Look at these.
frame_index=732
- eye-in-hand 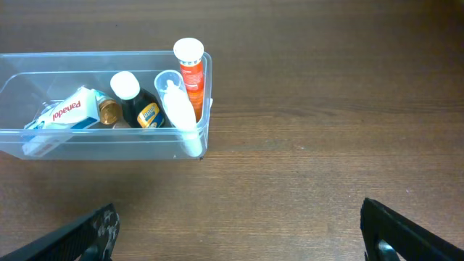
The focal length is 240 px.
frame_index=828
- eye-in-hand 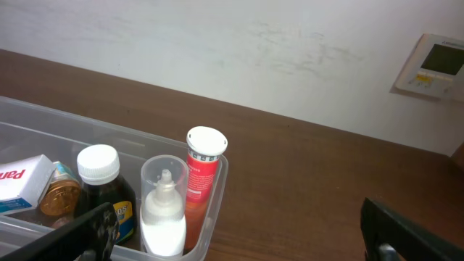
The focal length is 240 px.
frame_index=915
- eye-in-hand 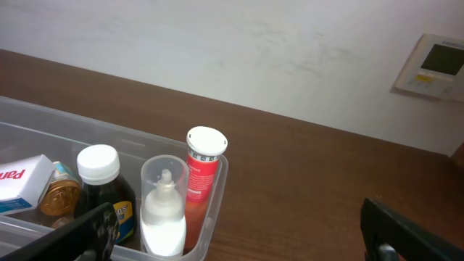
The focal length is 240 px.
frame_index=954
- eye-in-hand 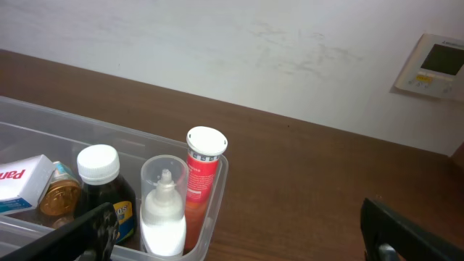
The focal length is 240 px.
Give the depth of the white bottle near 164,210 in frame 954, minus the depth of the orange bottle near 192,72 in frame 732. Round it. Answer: -12 cm.
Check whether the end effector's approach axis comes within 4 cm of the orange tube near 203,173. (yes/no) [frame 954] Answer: No.
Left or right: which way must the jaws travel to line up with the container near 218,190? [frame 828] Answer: Left.
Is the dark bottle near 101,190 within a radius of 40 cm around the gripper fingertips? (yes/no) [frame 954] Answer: Yes.
